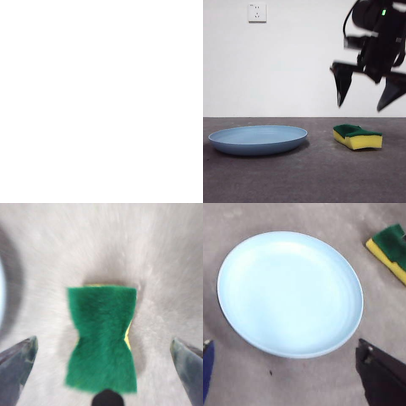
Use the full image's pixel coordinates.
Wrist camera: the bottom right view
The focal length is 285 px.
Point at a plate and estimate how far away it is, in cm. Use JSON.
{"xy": [290, 293], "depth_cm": 40.8}
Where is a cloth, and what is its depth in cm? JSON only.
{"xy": [402, 256], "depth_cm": 45.2}
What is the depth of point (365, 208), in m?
0.55
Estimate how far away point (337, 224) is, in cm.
51.4
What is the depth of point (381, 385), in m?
0.10
